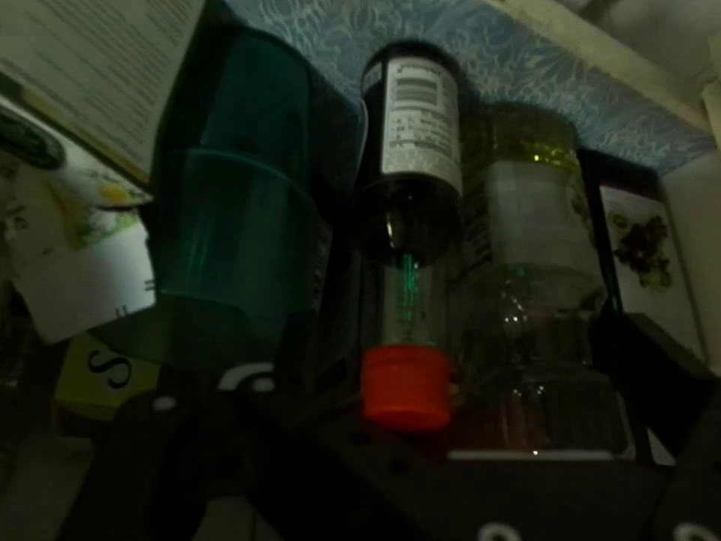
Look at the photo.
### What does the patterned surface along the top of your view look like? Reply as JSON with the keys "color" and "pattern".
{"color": "blue", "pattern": "swirly"}

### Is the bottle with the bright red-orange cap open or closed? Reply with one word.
Closed

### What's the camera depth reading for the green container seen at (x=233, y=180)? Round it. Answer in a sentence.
The distance between the camera and the green container seen at (x=233, y=180) comes out to 8 inches.

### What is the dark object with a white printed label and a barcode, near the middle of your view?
It is a bottle with a dark upper part and a printed label.

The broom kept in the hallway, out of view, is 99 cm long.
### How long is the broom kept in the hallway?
99 cm long

